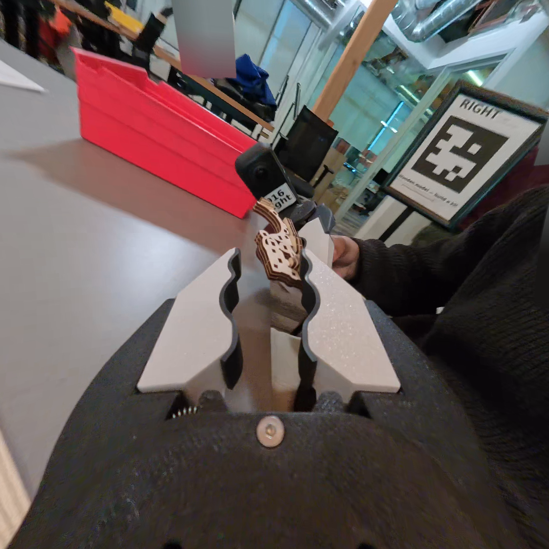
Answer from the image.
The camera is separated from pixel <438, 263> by 33.4 cm.
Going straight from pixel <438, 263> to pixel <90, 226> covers 43.4 cm.
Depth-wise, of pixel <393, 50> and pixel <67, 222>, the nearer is pixel <67, 222>.
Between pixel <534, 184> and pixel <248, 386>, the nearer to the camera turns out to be pixel <248, 386>.
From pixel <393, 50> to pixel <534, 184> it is 518.1 cm.
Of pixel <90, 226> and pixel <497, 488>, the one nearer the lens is pixel <497, 488>.
